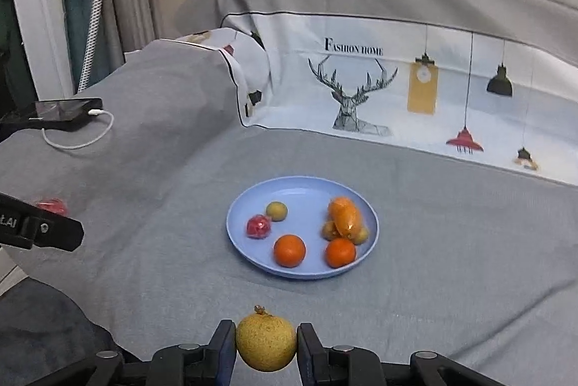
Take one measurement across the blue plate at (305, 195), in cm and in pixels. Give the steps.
Real span ≈ 20.3 cm
Edges: (226, 227), (378, 227)
Apparent span = 378 - 226 = 152 px
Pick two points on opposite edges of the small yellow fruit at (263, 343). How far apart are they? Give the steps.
Real span ≈ 2.1 cm
Edges: (251, 367), (278, 317)
Apparent span = √((278 - 251)² + (367 - 317)²) = 57 px
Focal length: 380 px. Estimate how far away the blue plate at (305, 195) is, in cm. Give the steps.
Distance = focal length × real span / apparent span = 380 × 20.3 / 152 = 50.8 cm
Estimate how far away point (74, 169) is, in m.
0.418
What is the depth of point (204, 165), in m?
0.640
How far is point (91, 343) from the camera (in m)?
0.358
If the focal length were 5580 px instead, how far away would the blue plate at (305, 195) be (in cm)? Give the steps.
Distance = focal length × real span / apparent span = 5580 × 20.3 / 152 = 745.2 cm
